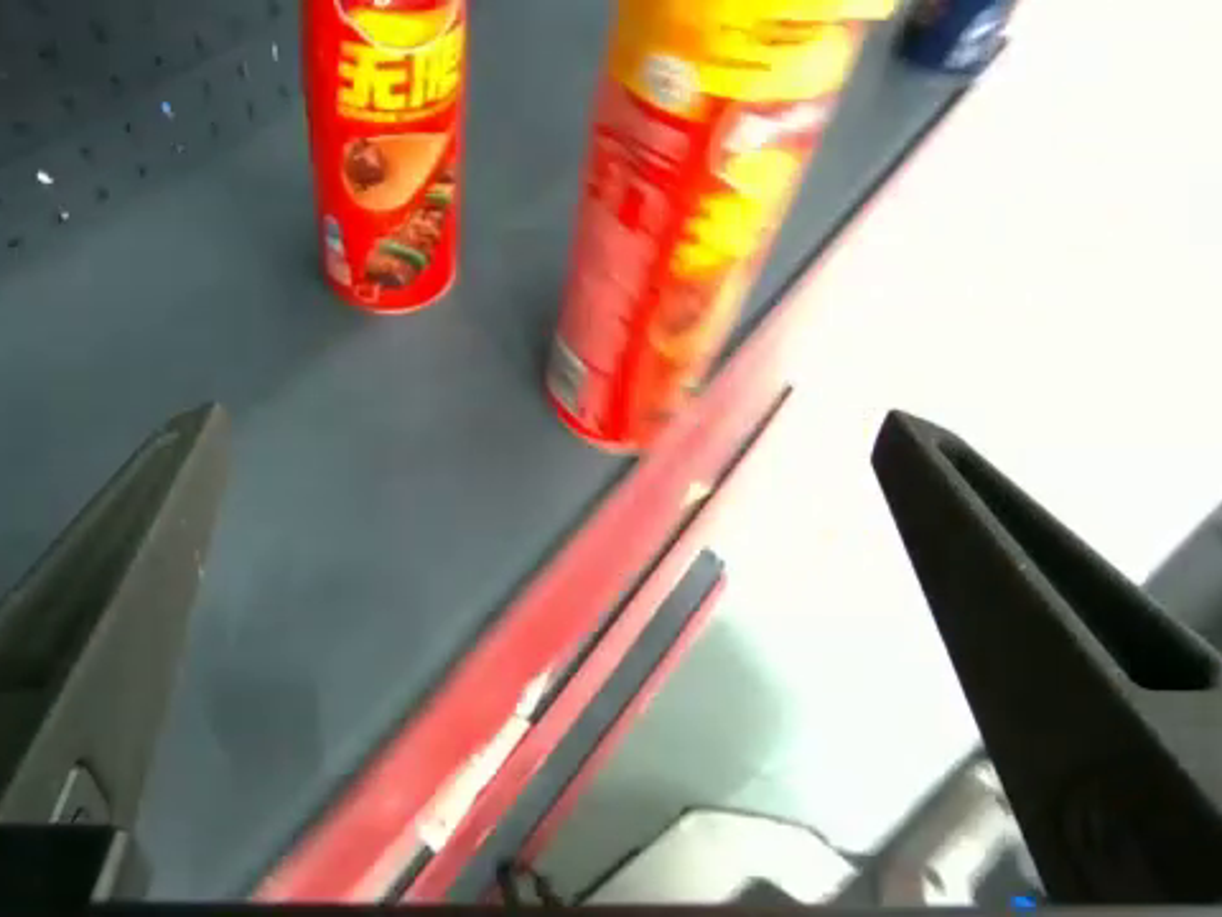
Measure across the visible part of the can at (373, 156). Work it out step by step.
True size ≈ 5.8 cm
Opposite edges: (311, 156), (459, 156)
Size in pixels = 459 - 311 = 148 px
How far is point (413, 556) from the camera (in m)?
0.331
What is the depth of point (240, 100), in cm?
44.7
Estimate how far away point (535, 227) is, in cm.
44.3
